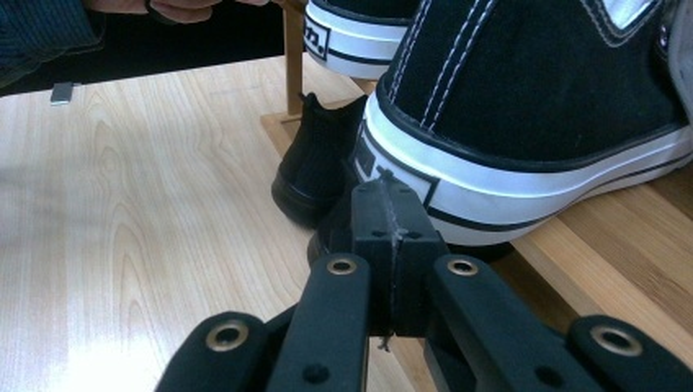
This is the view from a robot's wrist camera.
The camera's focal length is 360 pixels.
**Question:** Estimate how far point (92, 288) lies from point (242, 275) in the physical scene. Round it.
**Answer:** around 12 cm

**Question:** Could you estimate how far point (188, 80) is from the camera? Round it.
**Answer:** around 53 cm

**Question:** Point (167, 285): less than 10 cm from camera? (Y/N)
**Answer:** N

